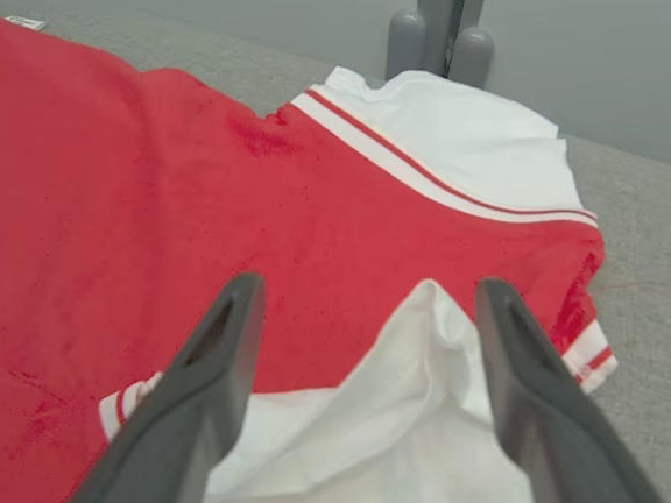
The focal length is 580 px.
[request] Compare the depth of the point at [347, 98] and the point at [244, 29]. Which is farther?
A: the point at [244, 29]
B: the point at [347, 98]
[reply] A
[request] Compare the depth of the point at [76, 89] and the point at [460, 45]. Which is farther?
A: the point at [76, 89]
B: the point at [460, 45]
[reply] B
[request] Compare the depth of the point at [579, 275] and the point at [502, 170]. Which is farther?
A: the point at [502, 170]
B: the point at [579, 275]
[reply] A
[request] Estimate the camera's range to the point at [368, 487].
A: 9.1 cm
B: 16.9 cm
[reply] B
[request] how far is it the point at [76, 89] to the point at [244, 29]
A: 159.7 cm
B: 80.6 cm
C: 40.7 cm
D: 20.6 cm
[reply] C
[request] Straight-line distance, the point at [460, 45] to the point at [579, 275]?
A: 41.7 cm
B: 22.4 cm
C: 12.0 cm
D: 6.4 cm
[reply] A
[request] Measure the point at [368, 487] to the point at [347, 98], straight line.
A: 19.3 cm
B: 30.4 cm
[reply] A
